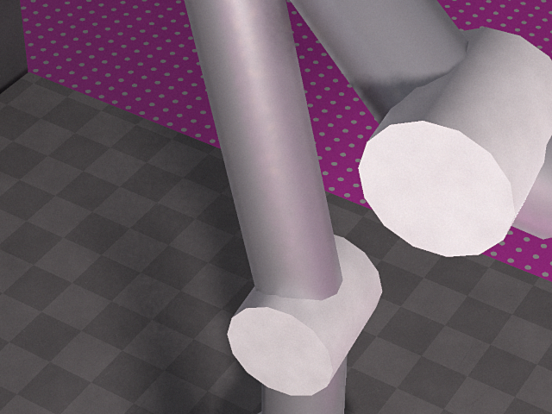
What's the camera depth reading for the spot at (361, 343)?
Options: 52 cm | 239 cm | 86 cm | 144 cm
Answer:
144 cm
Which one is closer up, the spot at (159, 403) or the spot at (81, 14)?
Options: the spot at (159, 403) | the spot at (81, 14)
Answer:
the spot at (159, 403)
In terms of depth, which comes first from the camera: the spot at (234, 80) or the spot at (285, 413)?
Options: the spot at (285, 413) | the spot at (234, 80)
Answer:
the spot at (234, 80)
How far is the spot at (405, 45) from where the picture was taken?
Options: 47 cm | 83 cm
Answer:
83 cm
In this picture, how far from the camera is the spot at (342, 405)?
Options: 124 cm | 265 cm | 567 cm | 58 cm
Answer:
124 cm
